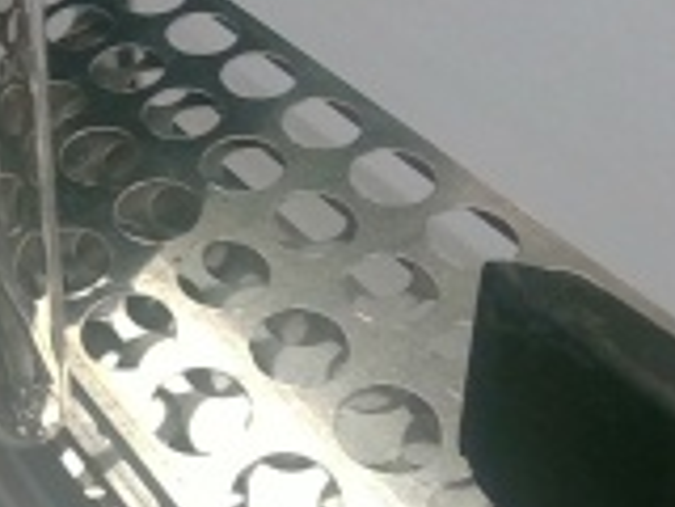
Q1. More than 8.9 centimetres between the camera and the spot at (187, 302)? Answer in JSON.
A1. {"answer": true}

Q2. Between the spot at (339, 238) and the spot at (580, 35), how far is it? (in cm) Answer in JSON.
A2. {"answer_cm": 22.5}

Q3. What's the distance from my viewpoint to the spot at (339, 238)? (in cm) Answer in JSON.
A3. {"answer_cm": 19.6}

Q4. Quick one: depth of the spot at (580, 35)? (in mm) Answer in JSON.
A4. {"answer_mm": 387}

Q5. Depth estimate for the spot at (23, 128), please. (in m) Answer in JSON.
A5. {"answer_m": 0.099}

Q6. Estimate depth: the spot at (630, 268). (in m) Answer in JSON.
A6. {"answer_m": 0.304}

